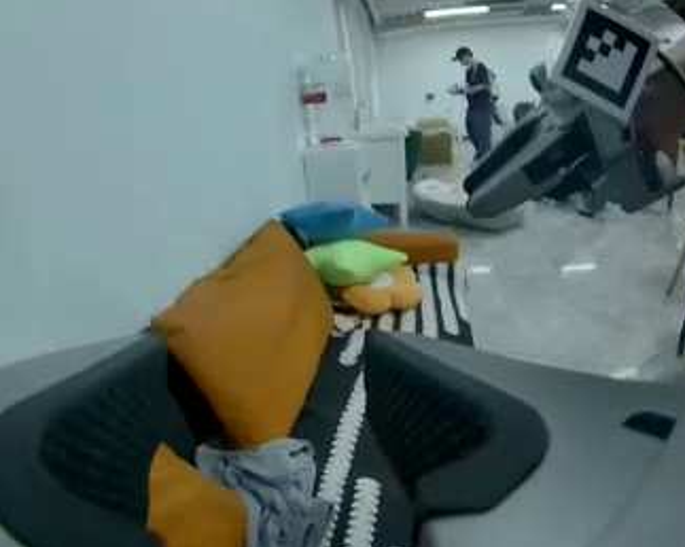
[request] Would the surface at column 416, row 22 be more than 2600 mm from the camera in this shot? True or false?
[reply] True.
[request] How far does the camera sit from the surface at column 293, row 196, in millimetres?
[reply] 1529 mm.
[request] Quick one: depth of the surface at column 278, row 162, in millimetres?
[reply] 1319 mm.
